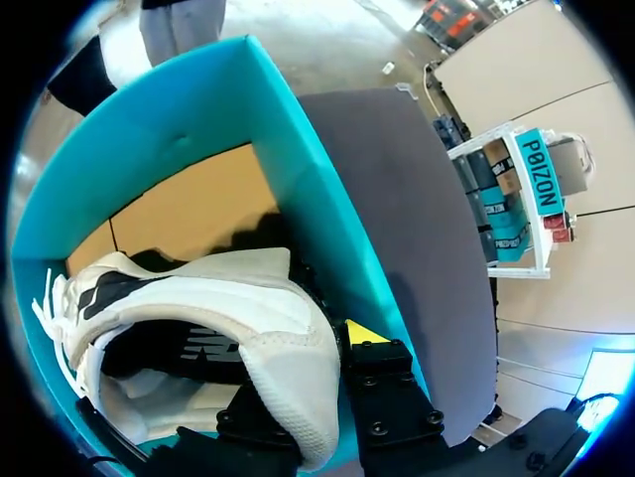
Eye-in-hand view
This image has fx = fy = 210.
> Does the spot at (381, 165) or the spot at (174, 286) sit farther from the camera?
The spot at (381, 165)
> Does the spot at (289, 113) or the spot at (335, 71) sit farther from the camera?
The spot at (335, 71)
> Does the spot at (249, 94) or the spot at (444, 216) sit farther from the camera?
The spot at (444, 216)
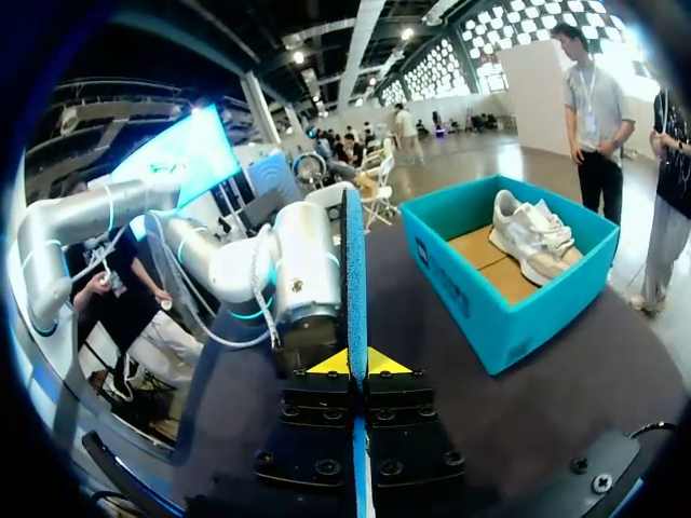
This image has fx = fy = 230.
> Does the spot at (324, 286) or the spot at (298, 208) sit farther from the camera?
The spot at (298, 208)
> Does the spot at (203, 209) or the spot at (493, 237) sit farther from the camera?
The spot at (203, 209)
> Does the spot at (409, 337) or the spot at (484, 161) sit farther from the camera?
The spot at (484, 161)
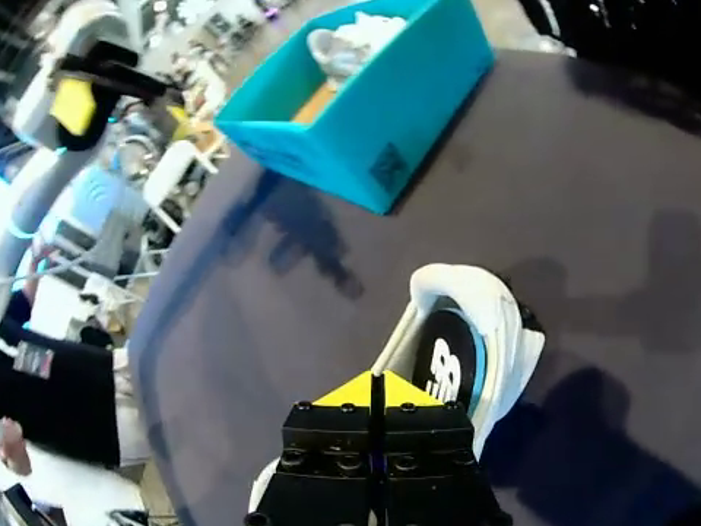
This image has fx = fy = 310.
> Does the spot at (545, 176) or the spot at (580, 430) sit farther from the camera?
The spot at (545, 176)
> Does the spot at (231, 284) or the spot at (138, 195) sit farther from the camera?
The spot at (138, 195)
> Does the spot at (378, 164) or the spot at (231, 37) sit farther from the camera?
The spot at (231, 37)
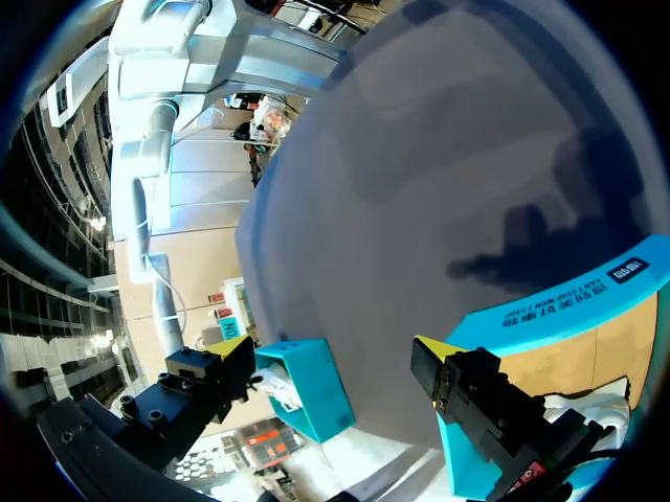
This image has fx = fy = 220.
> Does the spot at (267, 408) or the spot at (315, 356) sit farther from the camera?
The spot at (267, 408)
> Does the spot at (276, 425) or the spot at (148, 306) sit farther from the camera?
The spot at (276, 425)
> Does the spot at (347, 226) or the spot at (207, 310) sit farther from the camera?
The spot at (207, 310)
